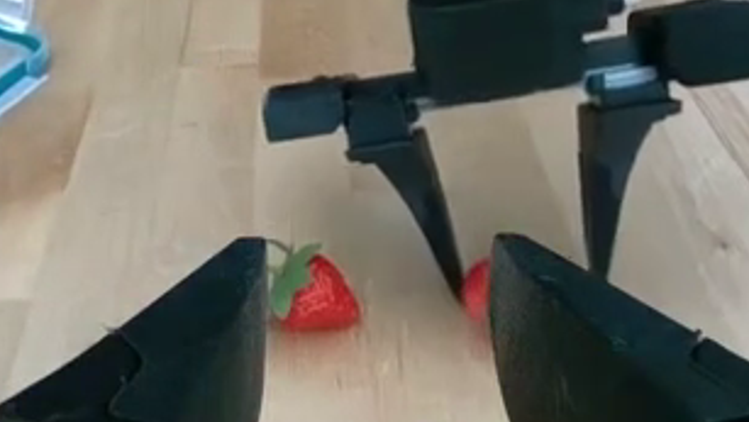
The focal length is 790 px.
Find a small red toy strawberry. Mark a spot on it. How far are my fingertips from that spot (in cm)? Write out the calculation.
Where the fingertips would meet: at (375, 278), depth ≈ 11.0 cm
Small red toy strawberry: at (313, 303), depth ≈ 30.5 cm
Forward = object depth - fingertip depth = 30.5 - 11.0 = 19.5 cm
Right of the fingertips ≈ -0.6 cm
Down from the fingertips ≈ 4.4 cm
Distance = √(forward² + right² + down²) = √(19.5² + (-0.6)² + 4.4²) = 20.0 cm
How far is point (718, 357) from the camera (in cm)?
7.0
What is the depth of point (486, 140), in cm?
40.4
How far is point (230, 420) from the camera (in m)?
0.083
